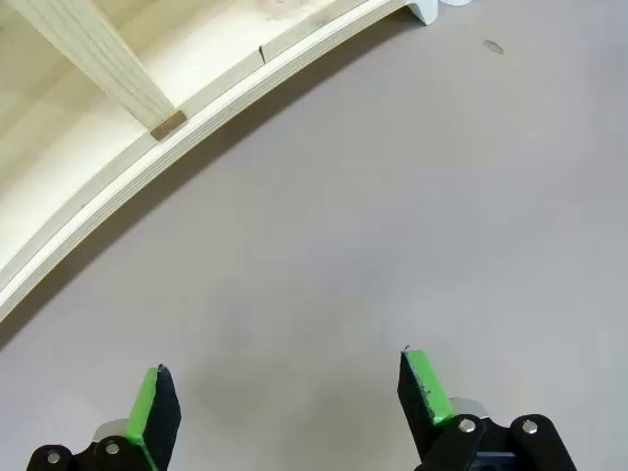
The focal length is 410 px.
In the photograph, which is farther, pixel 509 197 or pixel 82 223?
pixel 509 197

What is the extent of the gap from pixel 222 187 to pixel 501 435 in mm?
212

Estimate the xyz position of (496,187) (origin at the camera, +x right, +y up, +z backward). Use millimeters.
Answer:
(117, 31, -245)

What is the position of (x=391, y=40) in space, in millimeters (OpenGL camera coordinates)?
(55, 137, -263)

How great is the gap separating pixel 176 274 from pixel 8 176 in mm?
124

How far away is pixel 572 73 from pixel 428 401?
279mm

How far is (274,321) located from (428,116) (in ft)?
0.532

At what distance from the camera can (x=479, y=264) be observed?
0.784 ft

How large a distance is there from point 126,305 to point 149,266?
1.20 inches

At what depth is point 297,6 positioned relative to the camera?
19.5 centimetres

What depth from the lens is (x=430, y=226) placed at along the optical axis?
0.244 m

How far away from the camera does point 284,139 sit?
257 millimetres

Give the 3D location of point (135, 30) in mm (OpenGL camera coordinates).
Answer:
(-101, 118, -200)

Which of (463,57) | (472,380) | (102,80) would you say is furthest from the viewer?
(463,57)

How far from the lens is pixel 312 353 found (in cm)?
23.8

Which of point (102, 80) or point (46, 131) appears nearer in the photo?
point (102, 80)

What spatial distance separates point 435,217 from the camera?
0.245m

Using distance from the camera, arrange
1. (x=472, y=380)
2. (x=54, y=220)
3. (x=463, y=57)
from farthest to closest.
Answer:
1. (x=463, y=57)
2. (x=472, y=380)
3. (x=54, y=220)

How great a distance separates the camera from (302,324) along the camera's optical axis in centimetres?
24.1

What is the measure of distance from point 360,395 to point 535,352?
0.115 m

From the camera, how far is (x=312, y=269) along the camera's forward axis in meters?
0.245

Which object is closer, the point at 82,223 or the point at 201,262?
the point at 82,223

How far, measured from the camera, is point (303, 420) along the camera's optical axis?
0.762ft
